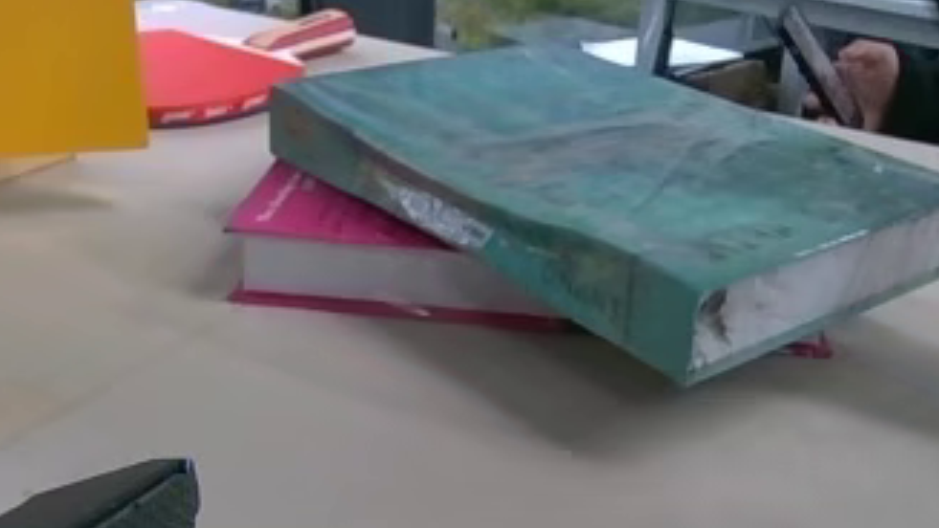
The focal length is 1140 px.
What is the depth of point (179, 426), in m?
0.35
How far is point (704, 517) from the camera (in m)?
0.32
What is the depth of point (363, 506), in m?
0.32
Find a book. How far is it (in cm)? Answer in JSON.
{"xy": [607, 193], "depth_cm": 38.9}
